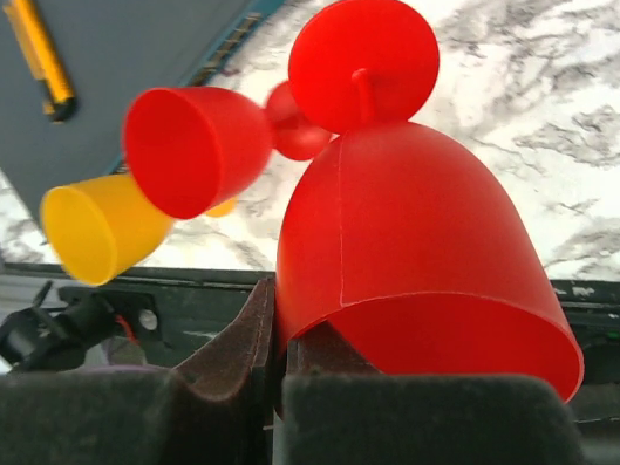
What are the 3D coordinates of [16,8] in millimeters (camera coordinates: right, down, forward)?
(-297, -227, 458)

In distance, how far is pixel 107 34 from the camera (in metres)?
0.438

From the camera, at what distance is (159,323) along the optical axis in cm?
61.4

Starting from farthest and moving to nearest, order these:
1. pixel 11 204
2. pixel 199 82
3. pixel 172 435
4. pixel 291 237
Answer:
pixel 11 204
pixel 199 82
pixel 291 237
pixel 172 435

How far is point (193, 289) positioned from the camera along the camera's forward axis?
0.564 m

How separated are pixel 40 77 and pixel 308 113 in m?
0.384

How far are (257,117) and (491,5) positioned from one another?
188 millimetres

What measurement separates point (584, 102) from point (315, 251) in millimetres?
304

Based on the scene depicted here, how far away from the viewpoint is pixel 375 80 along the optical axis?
224 millimetres

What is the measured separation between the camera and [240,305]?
0.537 m

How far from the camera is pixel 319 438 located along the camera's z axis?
30mm

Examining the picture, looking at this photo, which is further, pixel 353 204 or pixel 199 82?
pixel 199 82

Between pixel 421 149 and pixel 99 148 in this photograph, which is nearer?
pixel 421 149

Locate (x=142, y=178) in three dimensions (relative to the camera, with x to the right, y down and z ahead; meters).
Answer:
(-0.115, -0.037, 0.314)

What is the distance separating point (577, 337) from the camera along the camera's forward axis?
1.204 feet

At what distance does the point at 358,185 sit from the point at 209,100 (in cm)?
19.2

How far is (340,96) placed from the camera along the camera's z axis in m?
0.229

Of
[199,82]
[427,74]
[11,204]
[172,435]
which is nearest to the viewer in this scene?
[172,435]

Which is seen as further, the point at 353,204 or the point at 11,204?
the point at 11,204

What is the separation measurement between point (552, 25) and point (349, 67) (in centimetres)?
18.9

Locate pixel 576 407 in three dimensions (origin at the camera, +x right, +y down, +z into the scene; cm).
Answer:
(16.2, 10.6, 27.7)

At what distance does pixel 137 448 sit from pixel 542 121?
1.215 ft

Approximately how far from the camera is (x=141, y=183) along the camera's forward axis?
31.4 centimetres
